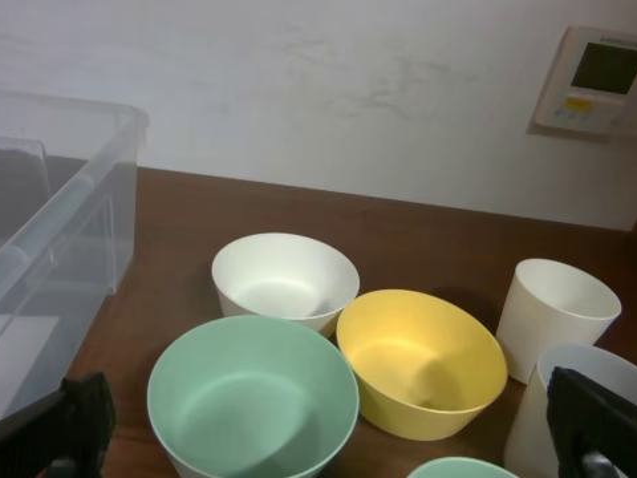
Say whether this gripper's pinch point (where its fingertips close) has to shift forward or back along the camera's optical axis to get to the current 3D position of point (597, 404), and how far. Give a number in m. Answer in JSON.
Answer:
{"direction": "back", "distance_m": 0.018}

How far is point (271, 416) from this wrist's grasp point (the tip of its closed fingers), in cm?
20.6

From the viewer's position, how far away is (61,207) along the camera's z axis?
0.22 metres

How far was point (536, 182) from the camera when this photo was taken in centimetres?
61.9

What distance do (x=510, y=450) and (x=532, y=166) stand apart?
0.45m

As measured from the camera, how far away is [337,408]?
26.4cm

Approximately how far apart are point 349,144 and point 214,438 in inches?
16.78

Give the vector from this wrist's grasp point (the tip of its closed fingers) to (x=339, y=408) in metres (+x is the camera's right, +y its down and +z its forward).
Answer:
(0.012, 0.069, 0.168)

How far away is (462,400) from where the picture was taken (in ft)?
1.02

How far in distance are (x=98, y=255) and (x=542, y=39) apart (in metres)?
0.55

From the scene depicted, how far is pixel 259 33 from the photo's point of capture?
1.705 feet

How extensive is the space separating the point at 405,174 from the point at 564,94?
22.5 cm

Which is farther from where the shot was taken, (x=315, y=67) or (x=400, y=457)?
(x=315, y=67)

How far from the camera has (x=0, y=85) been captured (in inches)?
21.50

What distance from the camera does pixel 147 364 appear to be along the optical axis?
308mm

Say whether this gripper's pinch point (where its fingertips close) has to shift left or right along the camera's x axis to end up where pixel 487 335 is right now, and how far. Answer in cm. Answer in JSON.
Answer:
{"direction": "right", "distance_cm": 12.5}

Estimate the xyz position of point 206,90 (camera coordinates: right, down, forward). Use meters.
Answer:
(-0.145, -0.191, 0.554)

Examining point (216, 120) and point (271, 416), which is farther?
point (216, 120)

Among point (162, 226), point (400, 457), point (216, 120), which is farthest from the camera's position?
point (216, 120)

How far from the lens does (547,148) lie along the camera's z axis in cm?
59.2

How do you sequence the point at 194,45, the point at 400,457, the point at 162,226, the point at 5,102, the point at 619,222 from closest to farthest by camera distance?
1. the point at 400,457
2. the point at 5,102
3. the point at 162,226
4. the point at 194,45
5. the point at 619,222

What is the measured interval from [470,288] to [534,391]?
0.734 feet

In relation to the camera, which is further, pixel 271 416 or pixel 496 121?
pixel 496 121

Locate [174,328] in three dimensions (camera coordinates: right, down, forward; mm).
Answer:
(-114, 71, 342)

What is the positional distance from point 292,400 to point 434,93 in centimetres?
43.1

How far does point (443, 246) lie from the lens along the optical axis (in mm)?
532

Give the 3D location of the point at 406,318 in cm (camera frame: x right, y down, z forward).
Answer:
(7.2, 6.5, 35.2)
